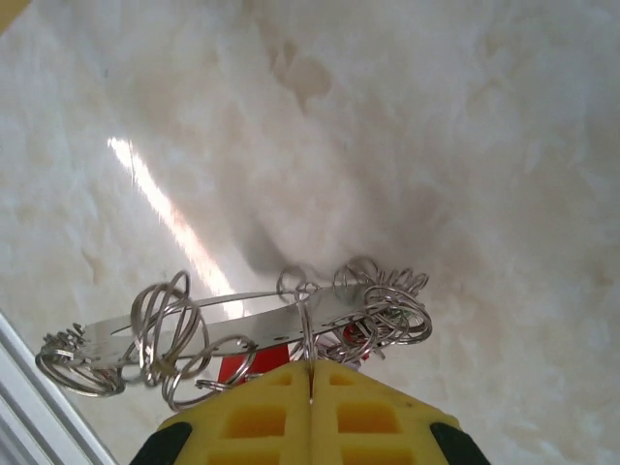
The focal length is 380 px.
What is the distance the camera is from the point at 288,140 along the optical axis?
237mm

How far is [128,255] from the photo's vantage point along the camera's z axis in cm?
26.2

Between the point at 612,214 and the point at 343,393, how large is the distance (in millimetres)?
231

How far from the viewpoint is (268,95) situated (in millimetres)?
234

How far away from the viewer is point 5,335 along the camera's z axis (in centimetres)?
28.3

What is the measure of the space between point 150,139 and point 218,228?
7.3 centimetres

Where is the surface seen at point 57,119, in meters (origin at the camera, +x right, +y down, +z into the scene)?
(-0.169, -0.078, 0.252)

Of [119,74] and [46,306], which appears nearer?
[119,74]

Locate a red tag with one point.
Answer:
[271,358]

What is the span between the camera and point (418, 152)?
229 mm

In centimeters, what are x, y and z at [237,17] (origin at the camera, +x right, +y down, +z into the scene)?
(-4.4, -13.2, 22.8)

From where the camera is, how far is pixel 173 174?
249mm

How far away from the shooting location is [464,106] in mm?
221

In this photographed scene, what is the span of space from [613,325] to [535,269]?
5.9cm

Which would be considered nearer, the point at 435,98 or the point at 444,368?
the point at 435,98

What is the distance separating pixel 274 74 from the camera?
0.759ft

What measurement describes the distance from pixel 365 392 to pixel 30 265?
0.292 meters

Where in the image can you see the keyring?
[242, 330]

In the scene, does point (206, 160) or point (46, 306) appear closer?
point (206, 160)
